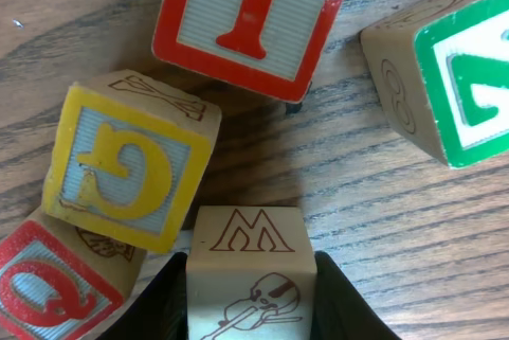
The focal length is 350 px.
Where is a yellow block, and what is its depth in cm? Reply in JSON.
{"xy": [137, 131], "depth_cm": 6.7}
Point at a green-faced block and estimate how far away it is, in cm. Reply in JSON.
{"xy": [475, 54], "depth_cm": 6.2}
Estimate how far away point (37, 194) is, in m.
0.104
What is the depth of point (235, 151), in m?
0.100
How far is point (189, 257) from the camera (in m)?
0.081
